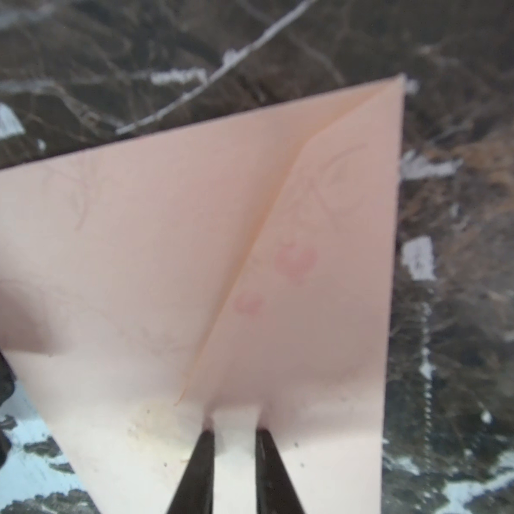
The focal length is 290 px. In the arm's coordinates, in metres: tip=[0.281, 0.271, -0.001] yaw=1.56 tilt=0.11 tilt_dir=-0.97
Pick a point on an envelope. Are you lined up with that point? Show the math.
Envelope: pixel (135, 267)
Spot straight below the gripper: (229, 422)
Error right in the image ≈ -0.024 m
Error up in the image ≈ 0.054 m
Image right, in the arm's axes = (cos(yaw), sin(yaw)) = (cos(1.56), sin(1.56)) = (0.011, 1.000)
Image up, in the arm's axes = (-sin(yaw), cos(yaw)) = (-1.000, 0.011)
Move = error right * image right + error up * image up = -0.024 * (0.011, 1.000) + 0.054 * (-1.000, 0.011) = (-0.054, -0.023) m
Goal = tip + move = (0.281, 0.271) + (-0.054, -0.023) = (0.227, 0.248) m
Length of the move = sqrt((-0.054)^2 + (-0.023)^2) = 0.059 m
Lined up (within 0.02 m)? 0.059 >= 0.02, so no
